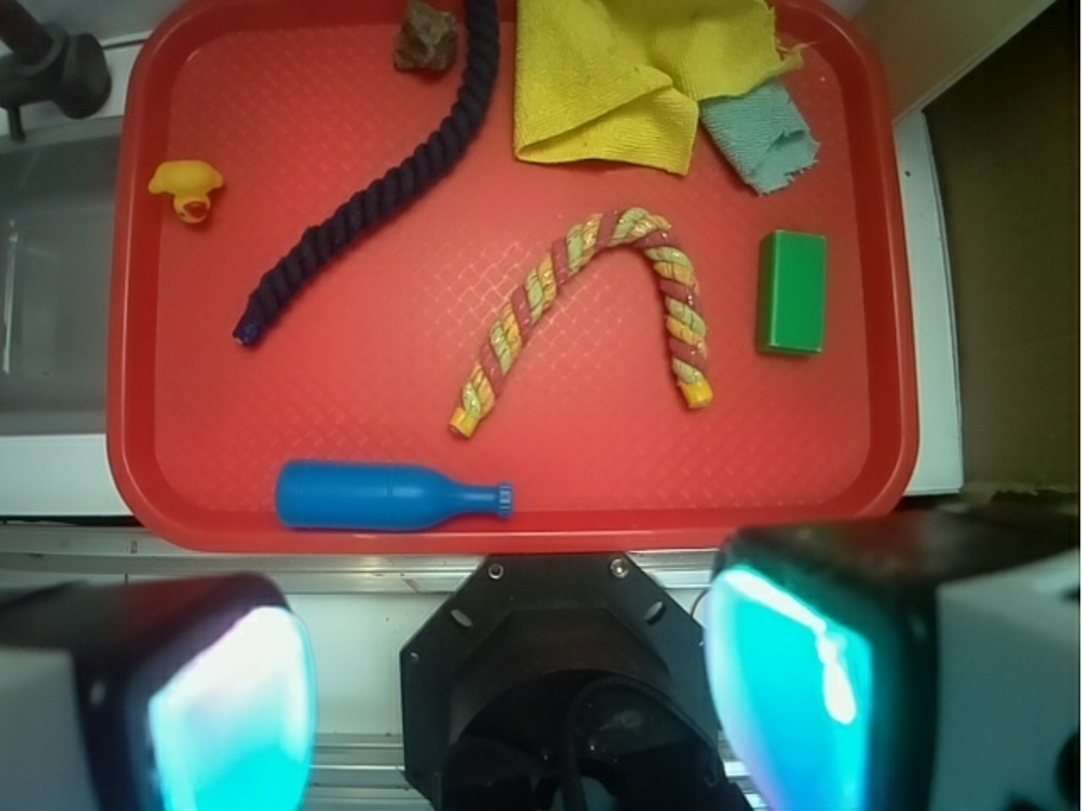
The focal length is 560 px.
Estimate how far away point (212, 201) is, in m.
0.279
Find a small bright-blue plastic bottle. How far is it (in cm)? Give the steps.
Position in the image: (389, 499)
Edges: (276, 493), (512, 502)
Apparent span = √((512 − 276)² + (502 − 493)²) = 236 px
Actual span ≈ 10.6 cm
Distance = focal length × actual span / apparent span = 560 × 10.6 / 236 = 25.2 cm
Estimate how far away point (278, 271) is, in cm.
26.4
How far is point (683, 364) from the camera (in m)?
0.272
